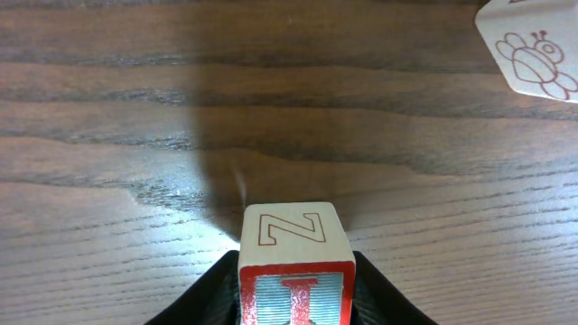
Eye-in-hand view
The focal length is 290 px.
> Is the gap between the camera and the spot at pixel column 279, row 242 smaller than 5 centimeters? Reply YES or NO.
NO
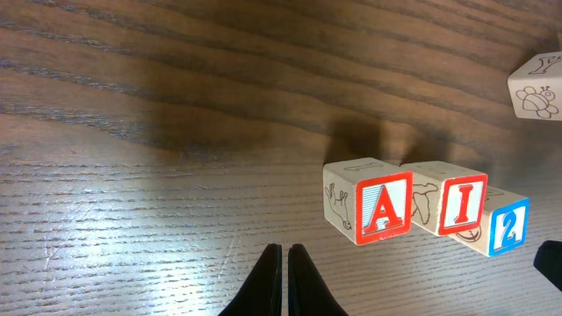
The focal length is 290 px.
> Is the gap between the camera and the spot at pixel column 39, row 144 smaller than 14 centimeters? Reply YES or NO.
YES
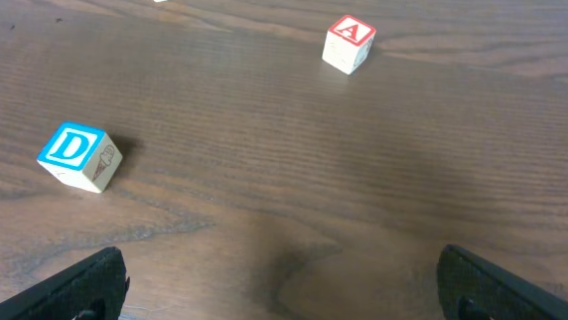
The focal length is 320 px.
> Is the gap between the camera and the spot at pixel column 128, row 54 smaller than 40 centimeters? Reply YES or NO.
YES
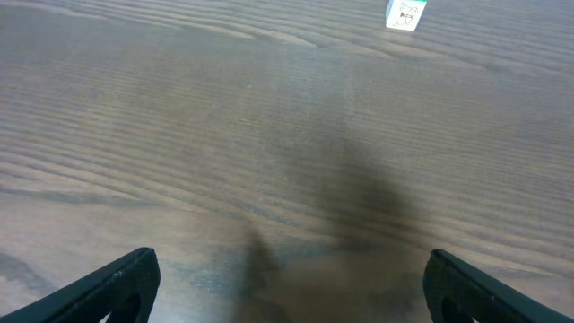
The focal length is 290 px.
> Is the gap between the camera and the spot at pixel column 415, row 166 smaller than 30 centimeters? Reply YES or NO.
YES
